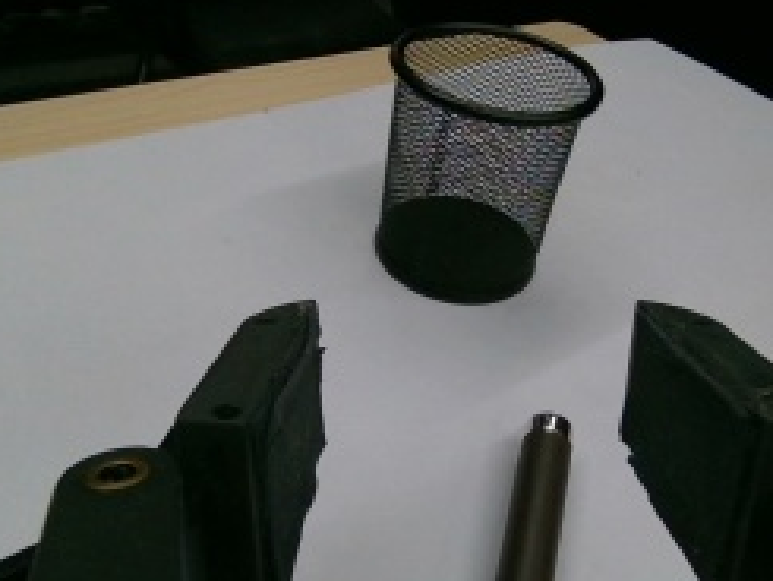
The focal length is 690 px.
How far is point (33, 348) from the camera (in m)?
0.270
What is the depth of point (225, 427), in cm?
7.6
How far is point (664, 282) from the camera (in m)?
0.367
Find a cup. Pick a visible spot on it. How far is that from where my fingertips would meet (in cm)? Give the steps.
Where the fingertips would meet: at (493, 369), depth ≈ 11.2 cm
Cup: at (487, 159), depth ≈ 27.6 cm
Forward = object depth - fingertip depth = 27.6 - 11.2 = 16.4 cm
Right of the fingertips ≈ 1.2 cm
Down from the fingertips ≈ -8.2 cm
Total distance = √(forward² + right² + down²) = √(16.4² + 1.2² + (-8.2)²) = 18.4 cm
